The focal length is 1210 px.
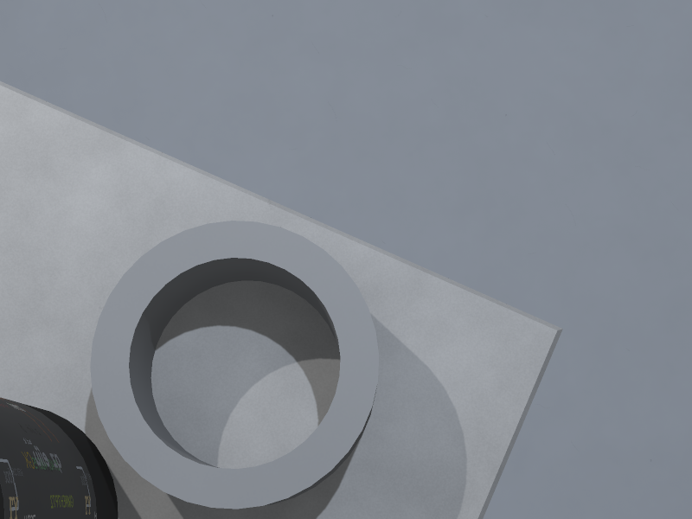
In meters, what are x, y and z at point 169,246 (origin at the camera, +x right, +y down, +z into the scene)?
(-0.065, -0.005, 0.443)

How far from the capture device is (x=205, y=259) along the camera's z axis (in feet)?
1.451

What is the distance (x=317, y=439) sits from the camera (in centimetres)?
42.9

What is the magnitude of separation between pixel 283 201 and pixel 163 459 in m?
0.723

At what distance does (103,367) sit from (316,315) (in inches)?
3.64

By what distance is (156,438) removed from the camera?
430 millimetres

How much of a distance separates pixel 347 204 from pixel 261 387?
66.7 centimetres

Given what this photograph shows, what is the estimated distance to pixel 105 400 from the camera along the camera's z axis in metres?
0.433

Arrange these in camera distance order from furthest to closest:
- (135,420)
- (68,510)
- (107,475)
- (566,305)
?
1. (566,305)
2. (107,475)
3. (135,420)
4. (68,510)

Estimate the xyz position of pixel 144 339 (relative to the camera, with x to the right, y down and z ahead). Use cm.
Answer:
(-7.6, 3.0, 45.7)

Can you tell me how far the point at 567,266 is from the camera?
112.6 cm

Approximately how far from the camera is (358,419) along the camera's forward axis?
431 mm

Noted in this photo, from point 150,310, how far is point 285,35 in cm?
76.1

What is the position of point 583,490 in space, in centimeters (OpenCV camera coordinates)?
(21.3, 20.8, 108.7)

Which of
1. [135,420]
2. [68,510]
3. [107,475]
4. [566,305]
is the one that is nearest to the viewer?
[68,510]

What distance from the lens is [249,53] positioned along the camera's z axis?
1169 millimetres

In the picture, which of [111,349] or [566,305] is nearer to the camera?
[111,349]

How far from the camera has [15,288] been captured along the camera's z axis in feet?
1.606

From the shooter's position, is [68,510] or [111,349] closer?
[68,510]

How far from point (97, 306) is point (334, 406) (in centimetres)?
11.6

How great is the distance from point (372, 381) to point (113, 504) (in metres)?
0.115

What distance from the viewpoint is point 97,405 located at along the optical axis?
43.2 centimetres

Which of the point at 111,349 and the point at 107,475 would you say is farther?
the point at 107,475
